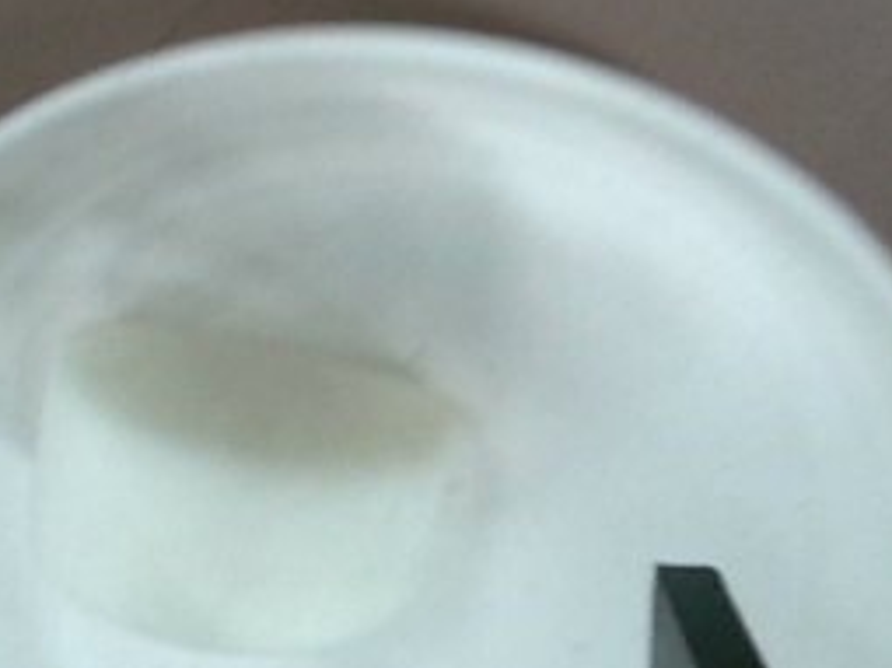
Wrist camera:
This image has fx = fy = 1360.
The width across the bun works out to 6 cm.
